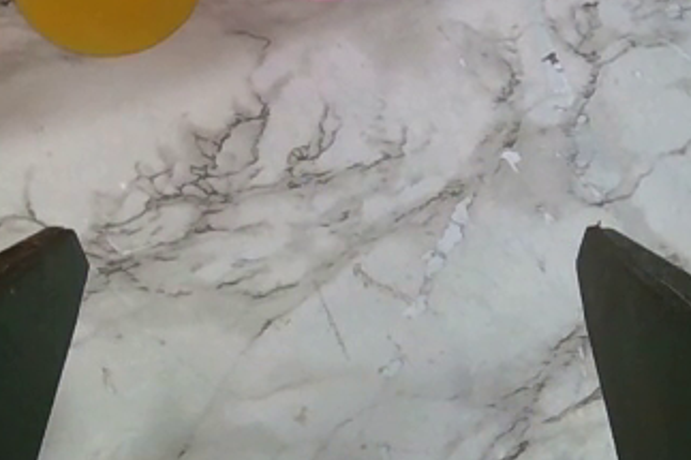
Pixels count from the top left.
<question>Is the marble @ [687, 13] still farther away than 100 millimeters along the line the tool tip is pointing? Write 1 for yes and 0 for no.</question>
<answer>1</answer>
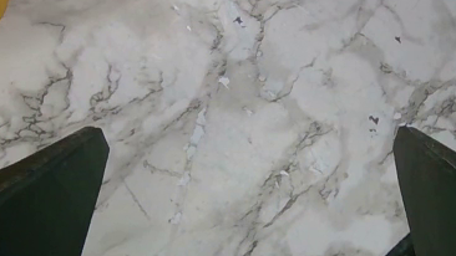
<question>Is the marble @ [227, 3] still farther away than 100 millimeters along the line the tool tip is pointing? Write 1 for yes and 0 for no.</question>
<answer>1</answer>
